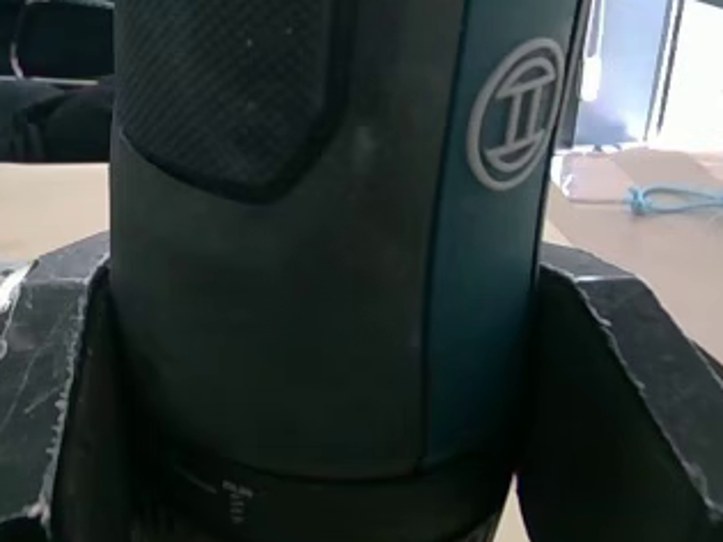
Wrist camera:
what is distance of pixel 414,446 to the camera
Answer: The camera sees pixel 414,446 at a depth of 75 mm.
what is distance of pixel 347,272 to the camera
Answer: The camera sees pixel 347,272 at a depth of 65 mm.
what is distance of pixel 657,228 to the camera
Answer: The camera sees pixel 657,228 at a depth of 620 mm.
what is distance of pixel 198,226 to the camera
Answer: The camera sees pixel 198,226 at a depth of 66 mm.
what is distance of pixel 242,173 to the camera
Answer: The camera sees pixel 242,173 at a depth of 63 mm.
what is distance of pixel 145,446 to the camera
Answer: The camera sees pixel 145,446 at a depth of 80 mm.
